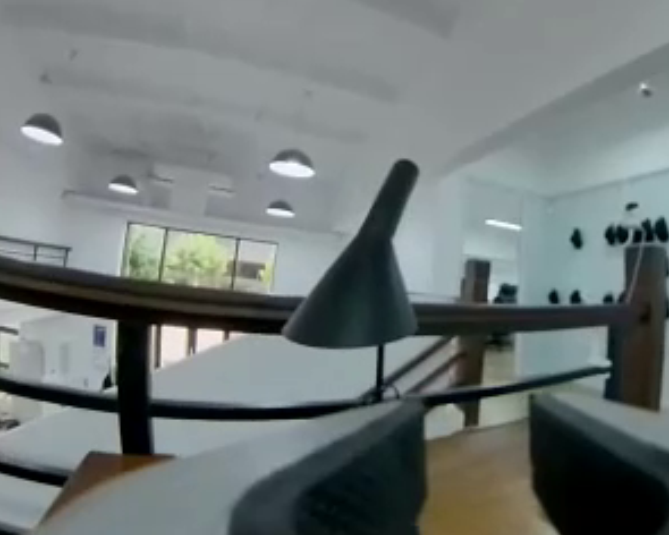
Estimate the camera's range to pixel (300, 89).
(A) 4.42 metres
(B) 6.21 metres
A
Estimate the depth separation of pixel (359, 62) relative to pixel (549, 318).
(A) 5.23 metres
(B) 2.90 metres
B
Now determine: pixel (286, 284) or pixel (198, 28), which is farther from the camera?
(A) pixel (198, 28)
(B) pixel (286, 284)
B
what depth is pixel (286, 236) at
(A) 15.46 metres
(B) 7.37 metres
(C) 1.68 metres
(D) 3.52 metres
B
Need depth of pixel (230, 189) from the camera.
(A) 3.15 metres
(B) 1.49 metres
(C) 6.70 metres
(D) 0.70 metres
C
Quick check: how far is pixel (198, 28) from pixel (286, 284)?
(A) 7.56 metres
(B) 4.86 metres
(C) 11.77 metres
B
